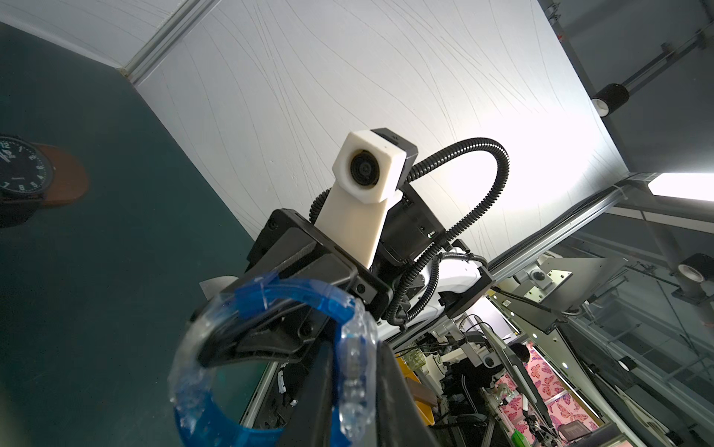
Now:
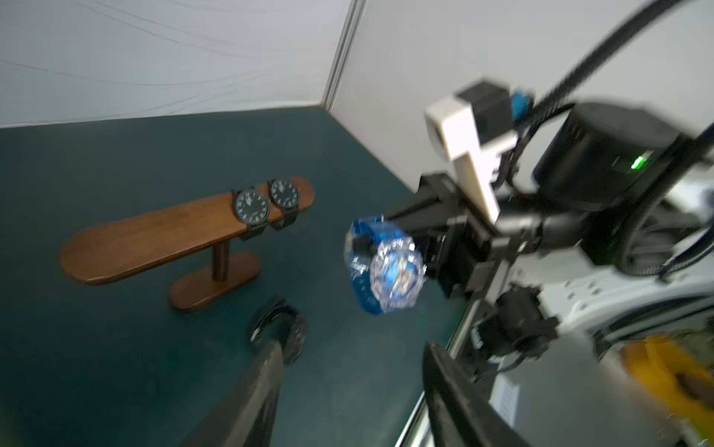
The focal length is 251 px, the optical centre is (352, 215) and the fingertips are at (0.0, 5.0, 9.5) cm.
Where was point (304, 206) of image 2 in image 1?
[62, 199]
